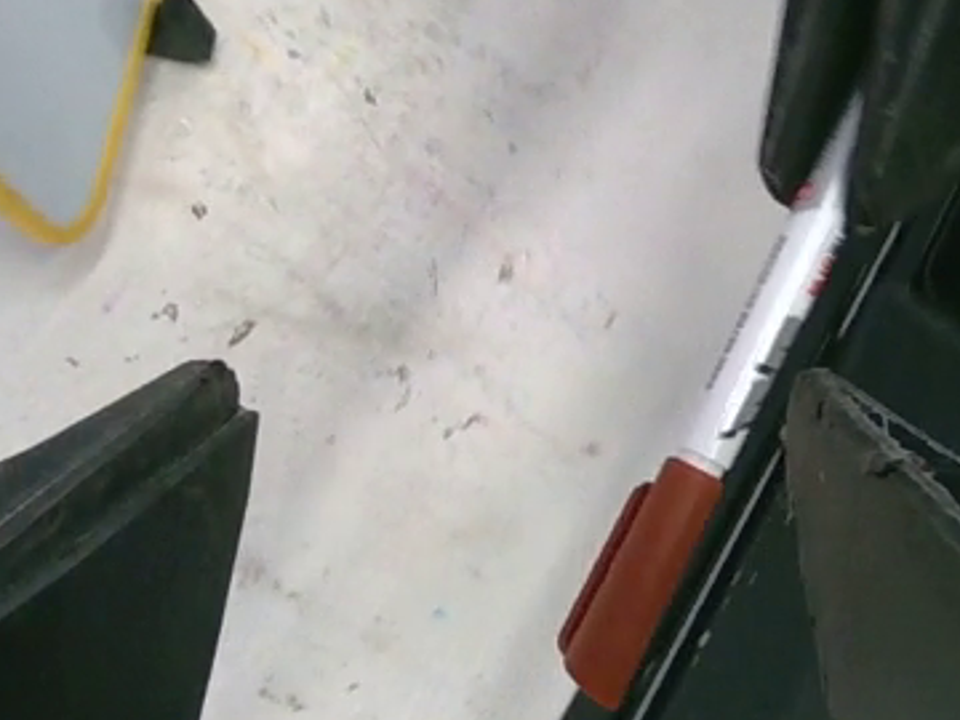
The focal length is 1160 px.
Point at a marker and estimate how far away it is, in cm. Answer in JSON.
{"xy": [644, 556], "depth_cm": 19.2}
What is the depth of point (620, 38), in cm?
47.3
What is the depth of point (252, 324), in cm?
37.8
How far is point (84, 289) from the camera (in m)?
0.36
